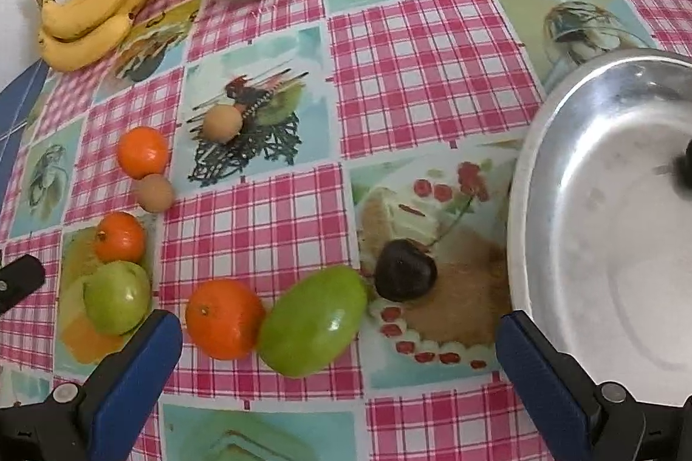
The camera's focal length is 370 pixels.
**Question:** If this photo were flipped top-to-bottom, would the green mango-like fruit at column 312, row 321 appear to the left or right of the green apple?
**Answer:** right

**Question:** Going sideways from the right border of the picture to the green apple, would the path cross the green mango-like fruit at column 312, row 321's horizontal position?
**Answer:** yes

